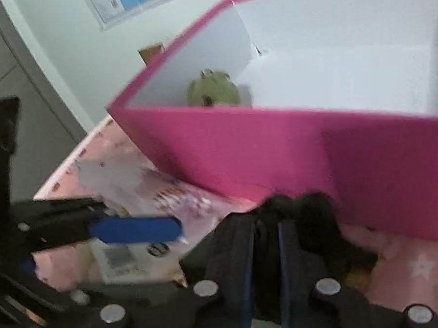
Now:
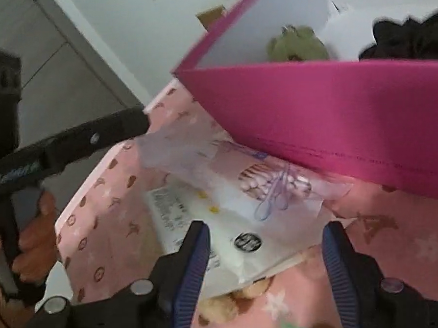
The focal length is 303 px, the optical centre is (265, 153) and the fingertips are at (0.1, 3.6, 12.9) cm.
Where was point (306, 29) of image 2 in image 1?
[222, 73]
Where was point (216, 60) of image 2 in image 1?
[143, 100]
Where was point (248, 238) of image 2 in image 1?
[158, 246]
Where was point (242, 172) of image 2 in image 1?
[157, 194]
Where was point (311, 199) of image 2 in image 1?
[211, 216]
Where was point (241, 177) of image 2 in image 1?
[156, 198]
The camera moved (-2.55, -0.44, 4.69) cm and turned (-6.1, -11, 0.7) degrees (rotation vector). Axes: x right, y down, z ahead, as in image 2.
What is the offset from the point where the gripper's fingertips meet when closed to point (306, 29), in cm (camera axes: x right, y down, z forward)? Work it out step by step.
In image 1: (222, 73)
Lens distortion: too large to triangulate
Depth by eye: about 25.8 cm
Right of the camera: about 3.8 cm
Down from the camera: about -11.4 cm
From the fingertips = (right, down, depth) - fingertips = (3.8, -11.4, 25.8) - (0.1, 3.6, 12.9) = (3.7, -15.0, 12.9) cm
Between the fingers? no
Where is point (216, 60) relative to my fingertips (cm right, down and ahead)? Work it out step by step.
In image 1: (143, 100)
Lens distortion: too large to triangulate
Depth by eye: about 25.9 cm
Right of the camera: about -4.4 cm
Down from the camera: about -8.3 cm
From the fingertips = (right, down, depth) - fingertips = (-4.4, -8.3, 25.9) - (0.1, 3.6, 12.9) = (-4.5, -11.9, 13.0) cm
Between the fingers? no
